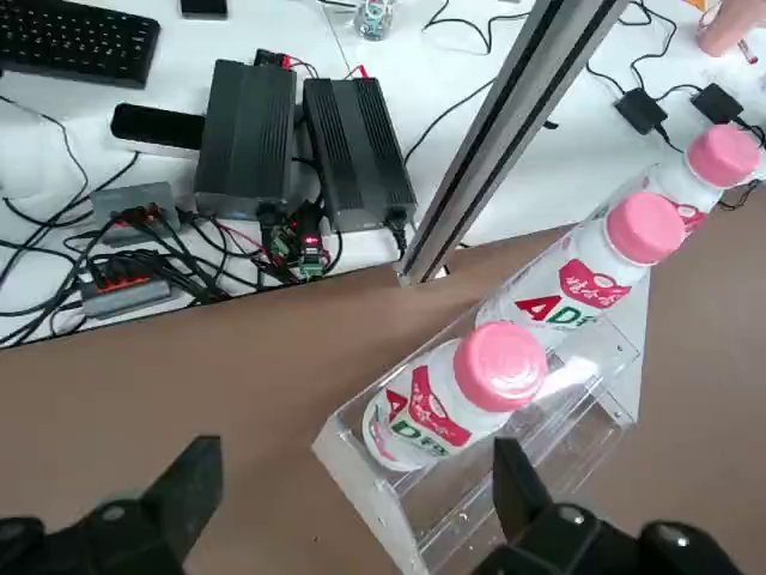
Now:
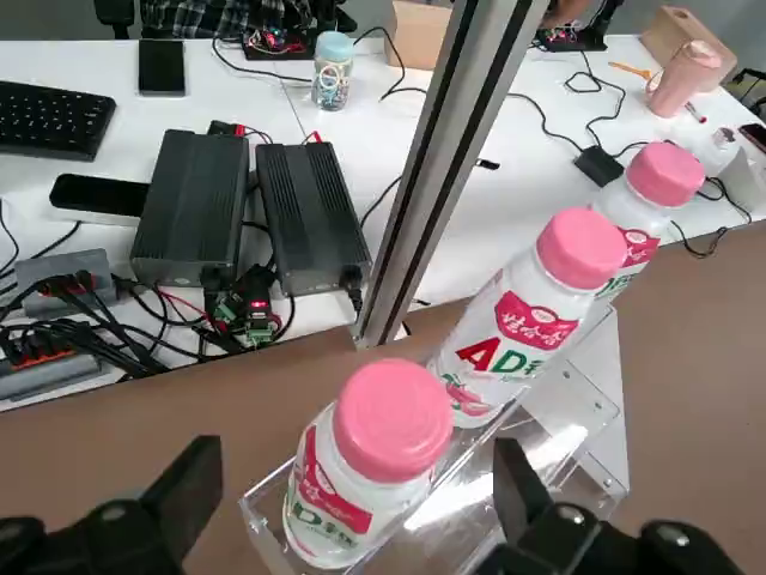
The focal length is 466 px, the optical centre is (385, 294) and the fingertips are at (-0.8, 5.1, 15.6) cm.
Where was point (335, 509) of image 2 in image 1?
[441, 428]
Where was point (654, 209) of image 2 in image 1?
[708, 187]
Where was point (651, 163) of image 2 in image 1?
[713, 148]
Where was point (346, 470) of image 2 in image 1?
[461, 401]
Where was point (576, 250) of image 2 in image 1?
[642, 232]
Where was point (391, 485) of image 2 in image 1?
[496, 414]
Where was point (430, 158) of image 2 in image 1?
[498, 127]
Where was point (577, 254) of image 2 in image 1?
[643, 235]
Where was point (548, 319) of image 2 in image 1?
[607, 284]
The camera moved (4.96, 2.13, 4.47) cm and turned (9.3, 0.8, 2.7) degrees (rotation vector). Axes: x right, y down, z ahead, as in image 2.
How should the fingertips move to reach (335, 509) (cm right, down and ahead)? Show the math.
In image 1: (441, 428)
Lens distortion: small
Without the rotation = (441, 428) rotated by (-9.3, -0.8, -2.7) degrees = (446, 511)
Parallax in x = 446 − 335 = 111 px
Pixels from centre = 446 − 385 = 61 px
Depth = (focal length × move right − pixels from centre × move ahead) / parallax = (466 × 4.96 − 61 × 4.47) / 111 = (2311.36 − 272.67) / 111 = 2038.69 / 111 = 18.4 cm
Right of the camera = (x − centre x) × depth / focal length = (335 − 385) × 18.4 / 466 = -2.0 cm
Down from the camera = (y − centre y) × depth / focal length = (509 − 294) × 18.4 / 466 = 8.5 cm
Offset = (right, down, depth) − fingertips = (-2.0, 8.5, 18.4) − (-0.8, 5.1, 15.6) = (-1.2, 3.4, 2.8) cm
Between the fingers? no
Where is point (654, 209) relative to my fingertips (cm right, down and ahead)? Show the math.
In image 1: (708, 187)
Lens distortion: small
Without the rotation = (708, 187) rotated by (-9.3, -0.8, -2.7) degrees = (687, 251)
Parallax in y = 251 − 209 = 42 px
Pixels from centre = 251 − 294 = -43 px
Depth = (focal length × move down − pixels from centre × move ahead) / parallax = (466 × 2.13 − (-43) × 4.47) / 42 = (992.58 − (-192.21)) / 42 = 1184.79 / 42 = 28.2 cm
Right of the camera ≈ 16.5 cm
Down from the camera ≈ -5.2 cm
Offset = (right, down, depth) − fingertips = (16.5, -5.2, 28.2) − (-0.8, 5.1, 15.6) = (17.3, -10.3, 12.6) cm
Between the fingers? no
